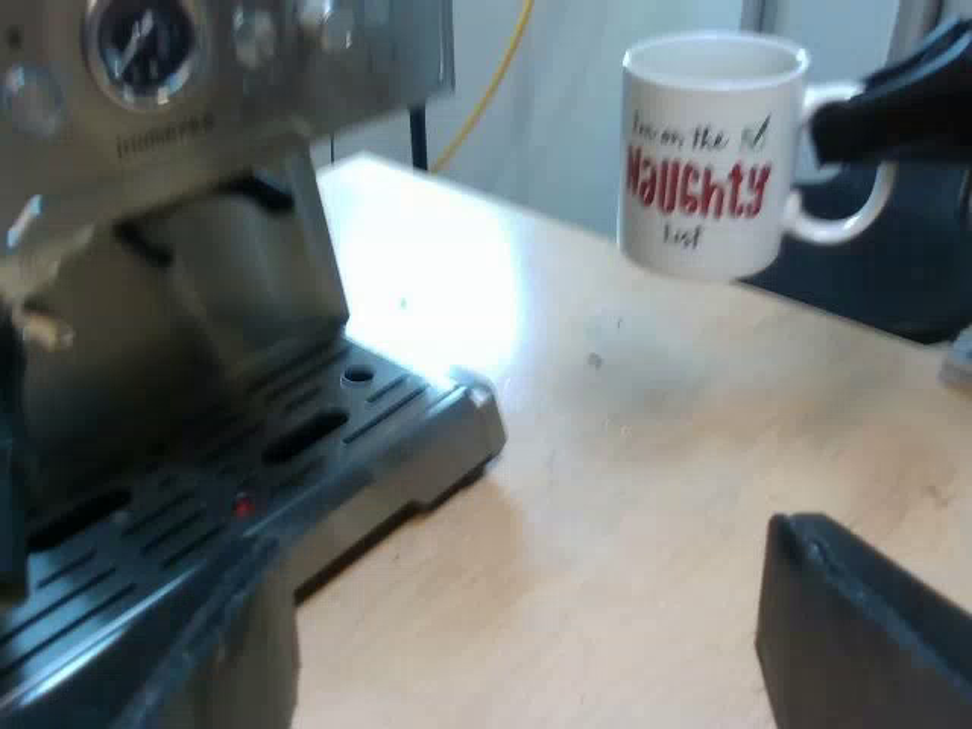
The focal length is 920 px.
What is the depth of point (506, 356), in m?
0.650
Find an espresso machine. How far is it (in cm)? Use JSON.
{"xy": [181, 228], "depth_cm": 46.7}
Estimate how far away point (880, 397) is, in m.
0.614
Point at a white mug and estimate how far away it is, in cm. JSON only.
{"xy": [713, 154], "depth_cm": 39.1}
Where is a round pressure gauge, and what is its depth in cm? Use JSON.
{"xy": [145, 47], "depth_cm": 30.9}
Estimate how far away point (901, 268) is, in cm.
112.7
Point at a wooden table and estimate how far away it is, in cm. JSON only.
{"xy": [638, 500], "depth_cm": 53.1}
